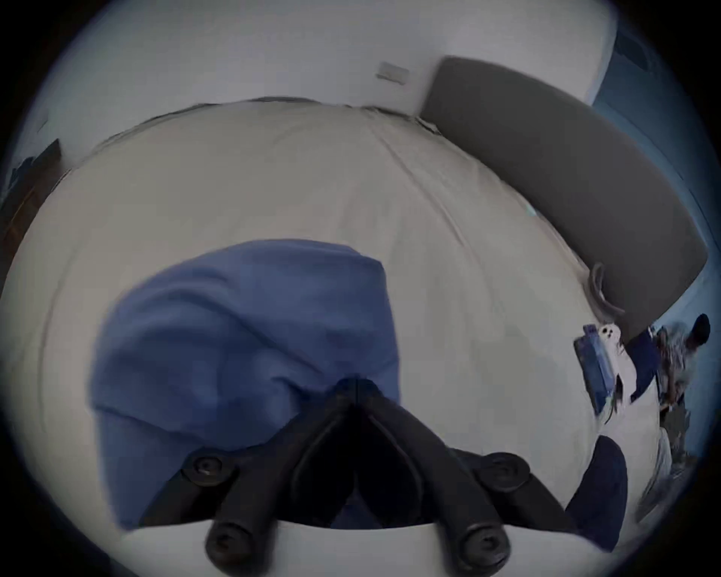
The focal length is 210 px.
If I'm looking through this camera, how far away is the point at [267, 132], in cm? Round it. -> 39
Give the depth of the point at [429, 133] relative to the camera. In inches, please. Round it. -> 31
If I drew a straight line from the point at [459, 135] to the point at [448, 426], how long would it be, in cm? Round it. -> 113
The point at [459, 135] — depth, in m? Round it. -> 0.78
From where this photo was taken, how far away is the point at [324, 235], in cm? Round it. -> 21
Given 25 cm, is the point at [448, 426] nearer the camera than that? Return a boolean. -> true
